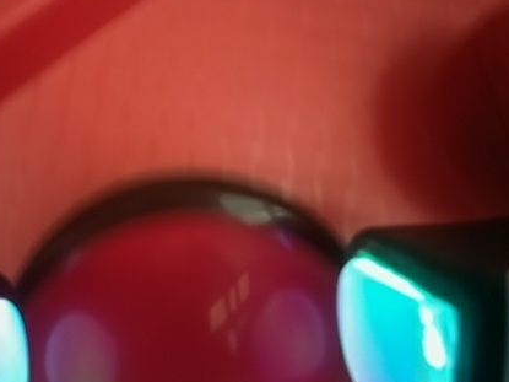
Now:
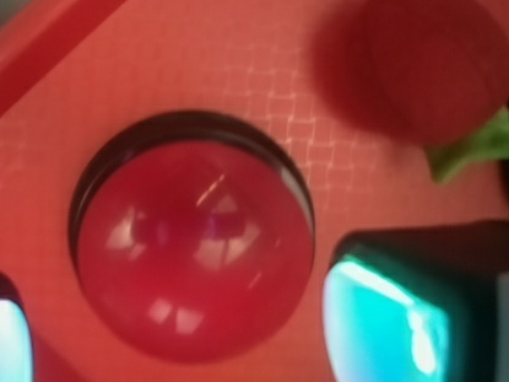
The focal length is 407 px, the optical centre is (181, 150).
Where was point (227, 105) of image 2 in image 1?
[258, 170]
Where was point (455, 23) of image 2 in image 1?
moved
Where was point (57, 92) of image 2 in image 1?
[12, 131]
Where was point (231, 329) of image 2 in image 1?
out of view
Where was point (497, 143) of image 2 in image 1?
out of view
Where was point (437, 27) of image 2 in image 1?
moved
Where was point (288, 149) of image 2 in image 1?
hidden
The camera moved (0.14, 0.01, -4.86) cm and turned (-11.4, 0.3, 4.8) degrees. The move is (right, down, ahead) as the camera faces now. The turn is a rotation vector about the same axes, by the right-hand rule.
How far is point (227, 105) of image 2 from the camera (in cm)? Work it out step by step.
Same point in image 1: (258, 170)
Lens distortion: small
Corrected for the turn = (258, 170) rotated by (11.4, -0.3, -4.8) degrees = (255, 82)
Disparity in x = 255 - 227 = 28 px
Pixels from centre = 255 - 181 = 74 px
Depth = (focal length × move right - pixels from centre × move ahead) / disparity = (407 × 0.14 - 74 × (-4.86)) / 28 = (56.98 - (-359.64)) / 28 = 416.62 / 28 = 14.9 cm
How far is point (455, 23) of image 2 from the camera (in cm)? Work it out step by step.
Same point in image 1: it moved, so can't triangulate
Depth ≈ 10.6 cm
